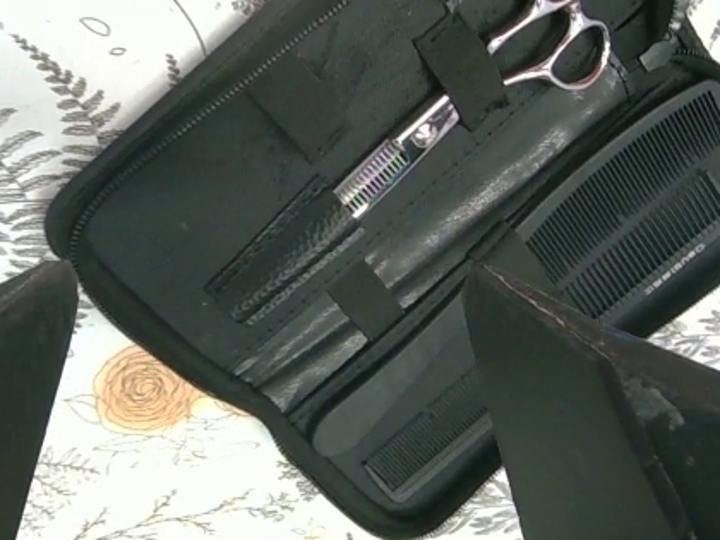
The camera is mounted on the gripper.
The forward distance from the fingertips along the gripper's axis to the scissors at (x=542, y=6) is 0.10 meters.
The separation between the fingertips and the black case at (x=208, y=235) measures 0.07 meters.
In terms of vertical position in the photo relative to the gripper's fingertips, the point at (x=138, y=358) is further down.
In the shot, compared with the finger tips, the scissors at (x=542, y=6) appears higher.
